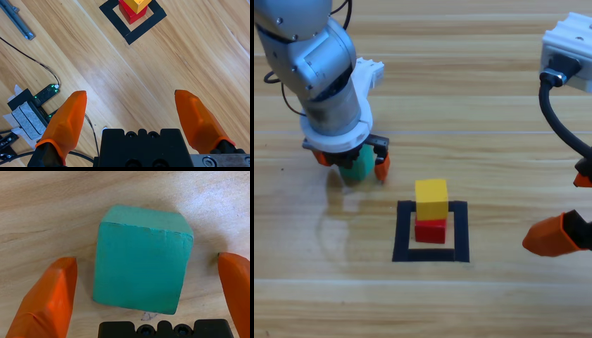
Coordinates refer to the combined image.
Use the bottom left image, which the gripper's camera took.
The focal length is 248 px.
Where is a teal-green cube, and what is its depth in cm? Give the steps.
Pixel: (140, 259)
Opposite edges: (96, 253), (187, 265)
Size in pixels = sqrt((187 - 96)^2 + (265 - 253)^2) = 92 px
Actual size: about 4.0 cm
Depth = focal length * actual size / size in pixels = 248 * 4.0 / 92 = 10.8 cm
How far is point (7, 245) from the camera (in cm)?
15.3
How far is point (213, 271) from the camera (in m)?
0.151
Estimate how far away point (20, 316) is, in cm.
9.2
